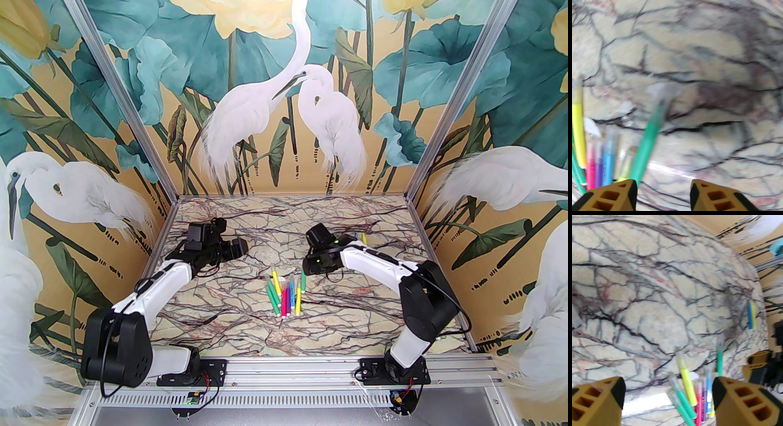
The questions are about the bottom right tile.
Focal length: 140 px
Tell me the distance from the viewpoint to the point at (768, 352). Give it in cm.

approx. 26.7cm

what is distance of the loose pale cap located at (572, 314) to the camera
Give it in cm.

approx. 15.5cm

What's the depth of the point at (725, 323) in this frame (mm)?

approx. 369mm

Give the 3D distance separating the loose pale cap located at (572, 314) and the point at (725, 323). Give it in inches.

approx. 14.1in

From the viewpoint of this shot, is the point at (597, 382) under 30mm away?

no

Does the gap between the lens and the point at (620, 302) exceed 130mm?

yes

